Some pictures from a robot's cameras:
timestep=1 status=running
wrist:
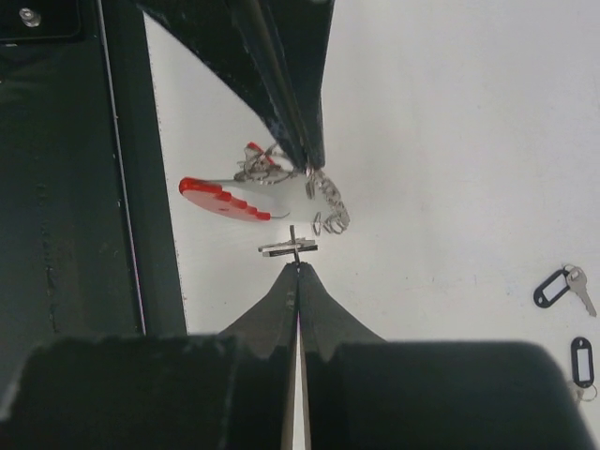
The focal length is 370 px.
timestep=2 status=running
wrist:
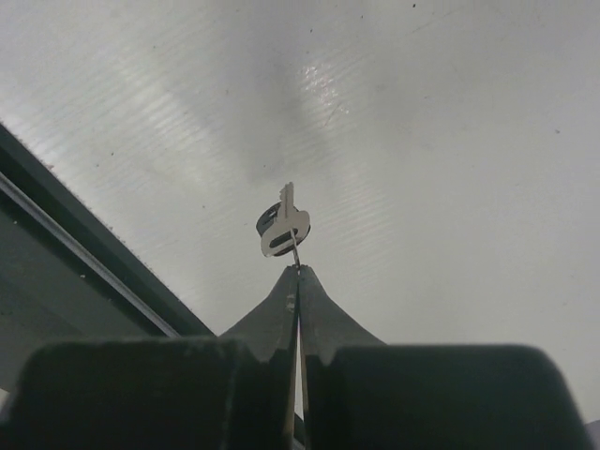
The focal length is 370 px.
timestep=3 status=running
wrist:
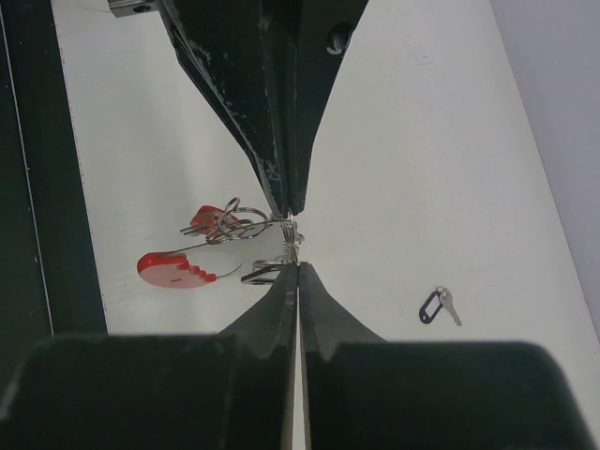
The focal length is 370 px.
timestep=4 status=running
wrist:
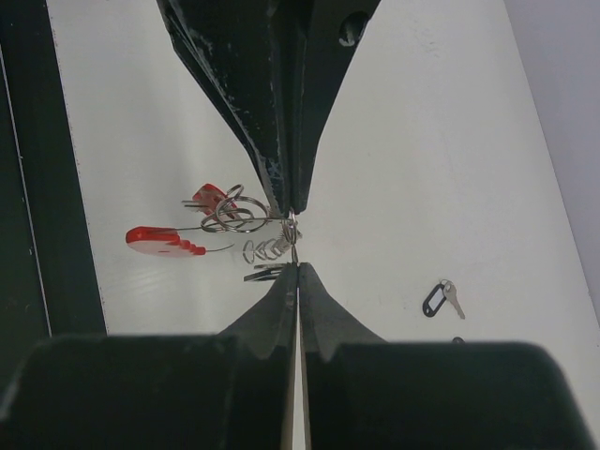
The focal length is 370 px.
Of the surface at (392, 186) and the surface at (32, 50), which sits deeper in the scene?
surface at (392, 186)
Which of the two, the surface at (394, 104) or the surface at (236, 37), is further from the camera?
surface at (394, 104)
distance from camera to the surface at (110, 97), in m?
0.317
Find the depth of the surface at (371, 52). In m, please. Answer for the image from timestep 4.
0.472
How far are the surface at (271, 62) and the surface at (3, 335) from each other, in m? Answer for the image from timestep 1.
0.312
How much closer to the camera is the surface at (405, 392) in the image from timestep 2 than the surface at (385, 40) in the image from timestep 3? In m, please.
0.487
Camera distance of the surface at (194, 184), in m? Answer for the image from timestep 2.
0.204
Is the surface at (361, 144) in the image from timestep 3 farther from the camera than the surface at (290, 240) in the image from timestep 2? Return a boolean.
true
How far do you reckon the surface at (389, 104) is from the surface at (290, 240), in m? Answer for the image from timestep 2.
0.092
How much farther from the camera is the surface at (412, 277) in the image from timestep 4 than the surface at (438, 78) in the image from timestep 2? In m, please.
0.253
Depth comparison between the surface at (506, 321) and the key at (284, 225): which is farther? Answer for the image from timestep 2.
surface at (506, 321)
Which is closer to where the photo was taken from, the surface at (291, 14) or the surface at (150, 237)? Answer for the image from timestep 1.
surface at (291, 14)
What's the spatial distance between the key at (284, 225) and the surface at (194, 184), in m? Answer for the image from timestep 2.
0.075
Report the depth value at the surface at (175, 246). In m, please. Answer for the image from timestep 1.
0.307
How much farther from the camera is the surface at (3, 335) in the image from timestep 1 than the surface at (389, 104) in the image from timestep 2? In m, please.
0.090
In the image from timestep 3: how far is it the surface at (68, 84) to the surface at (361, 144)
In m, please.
0.312
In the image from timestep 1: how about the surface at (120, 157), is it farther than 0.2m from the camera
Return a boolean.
true
